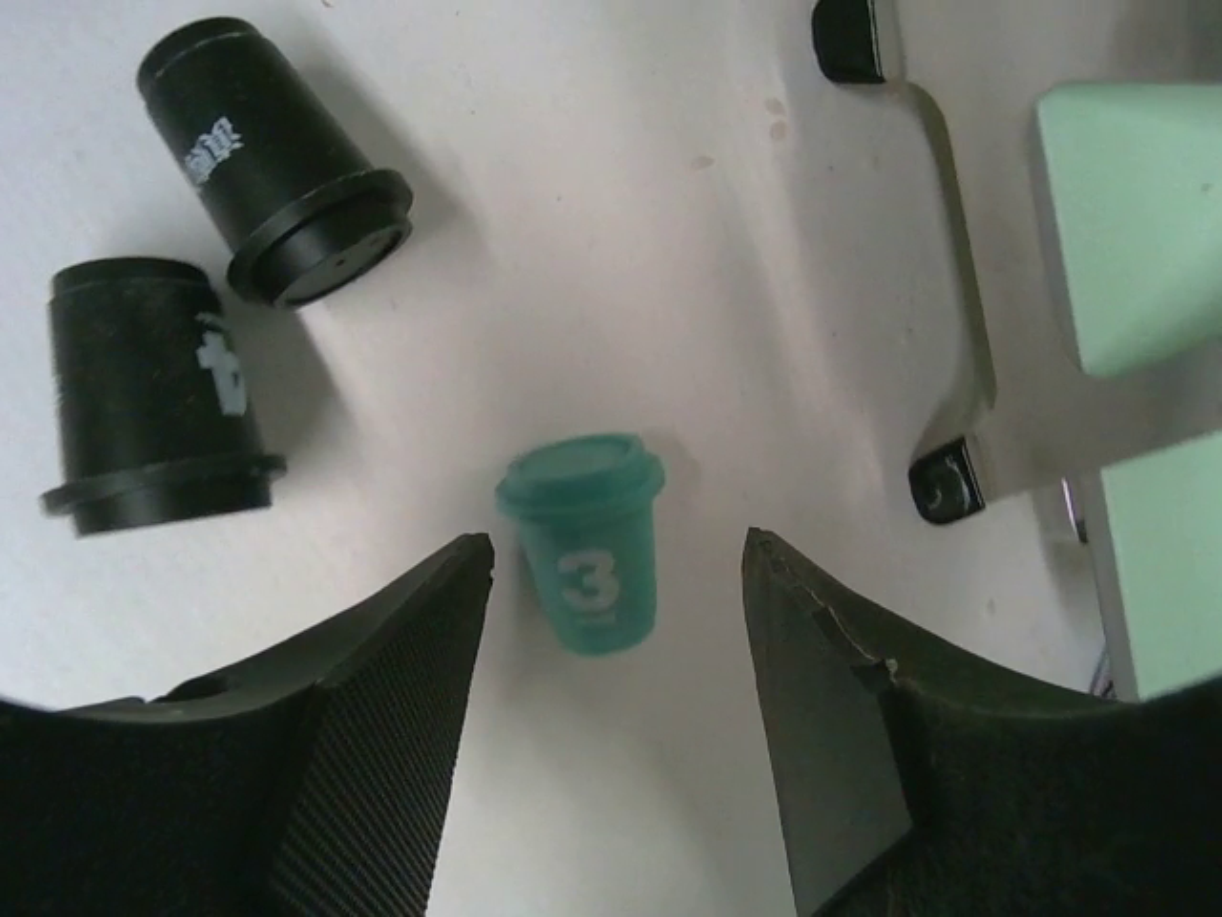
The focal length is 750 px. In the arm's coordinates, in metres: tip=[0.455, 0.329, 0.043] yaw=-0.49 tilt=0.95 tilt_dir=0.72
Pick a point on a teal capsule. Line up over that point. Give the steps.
Teal capsule: at (581, 554)
Where the gripper would land: (588, 554)
Error right in the image ≈ -0.001 m
Error up in the image ≈ 0.000 m
Image right, in the arm's axes = (cos(yaw), sin(yaw)) = (cos(-0.49), sin(-0.49)) = (0.882, -0.471)
Image up, in the arm's axes = (-sin(yaw), cos(yaw)) = (0.471, 0.882)
Move = error right × image right + error up × image up = -0.001 × (0.882, -0.471) + 0.000 × (0.471, 0.882) = (-0.001, 0.000) m
Target = tip + move = (0.455, 0.329) + (-0.001, 0.000) = (0.454, 0.329) m
Length of the move = √((-0.001)² + 0.000²) = 0.001 m
Lined up before the move (within 0.02 m)? 0.001 < 0.02, so yes
